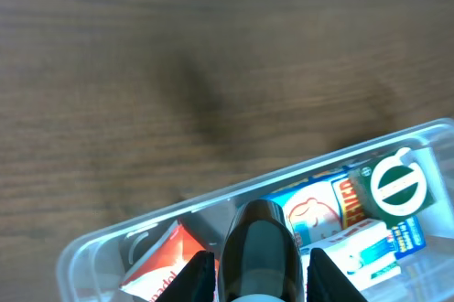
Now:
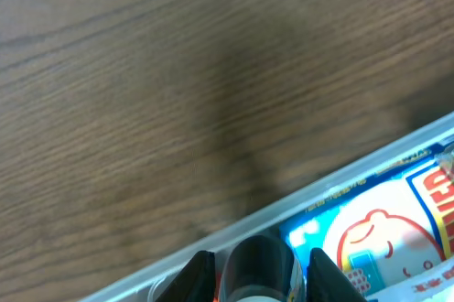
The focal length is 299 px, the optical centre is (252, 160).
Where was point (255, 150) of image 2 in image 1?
[148, 148]
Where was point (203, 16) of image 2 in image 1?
[134, 44]
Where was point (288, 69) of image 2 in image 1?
[186, 99]
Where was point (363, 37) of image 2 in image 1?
[238, 94]
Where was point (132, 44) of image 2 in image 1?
[71, 44]
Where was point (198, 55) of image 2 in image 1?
[123, 69]
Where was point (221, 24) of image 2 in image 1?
[146, 54]
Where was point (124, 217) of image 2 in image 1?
[23, 175]
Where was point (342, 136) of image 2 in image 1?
[210, 153]
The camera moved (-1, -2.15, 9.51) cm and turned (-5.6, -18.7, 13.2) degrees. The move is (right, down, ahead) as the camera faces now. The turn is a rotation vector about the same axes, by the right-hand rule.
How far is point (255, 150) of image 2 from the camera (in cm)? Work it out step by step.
In image 1: (148, 148)
Lens distortion: small
With the camera's turn undone = (148, 148) rotated by (5.6, 18.7, -13.2) degrees = (245, 132)
Parallax in y = 132 − 150 = -18 px
Pixels from centre = 132 − 160 = -28 px
Depth = (focal length × move down − pixels from centre × move ahead) / parallax = (299 × (-2.15) − (-28) × 9.51) / (-18) = (-642.85 − (-266.28)) / (-18) = -376.57 / (-18) = 20.9 cm
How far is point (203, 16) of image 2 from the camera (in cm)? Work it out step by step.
In image 1: (134, 44)
Lens distortion: small
With the camera's turn undone = (134, 44) rotated by (5.6, 18.7, -13.2) degrees = (209, 39)
Parallax in y = 39 − 16 = 23 px
Pixels from centre = 39 − 160 = -121 px
Depth = (focal length × move down − pixels from centre × move ahead) / parallax = (299 × (-2.15) − (-121) × 9.51) / 23 = (-642.85 − (-1150.71)) / 23 = 507.86 / 23 = 22.1 cm
